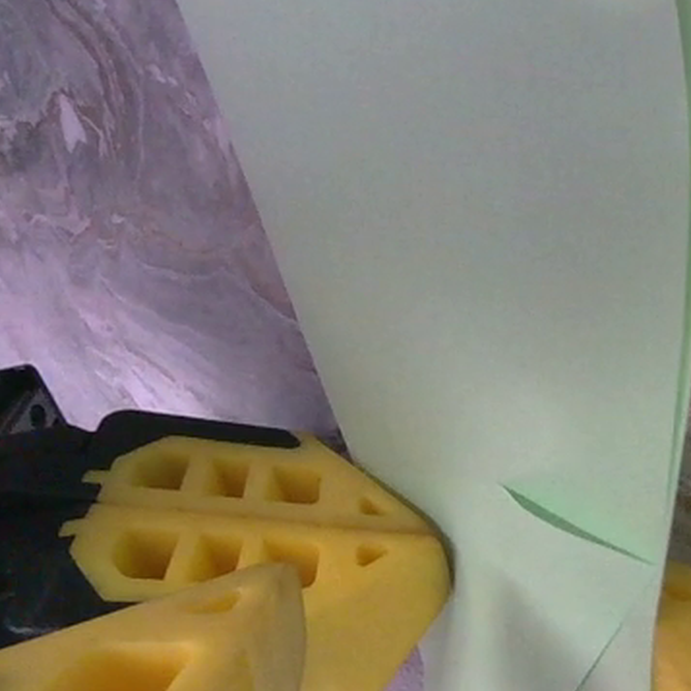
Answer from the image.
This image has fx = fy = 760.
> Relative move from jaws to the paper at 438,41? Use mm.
Shift 2 millimeters to the left, 61 millimeters up and 42 millimeters forward.
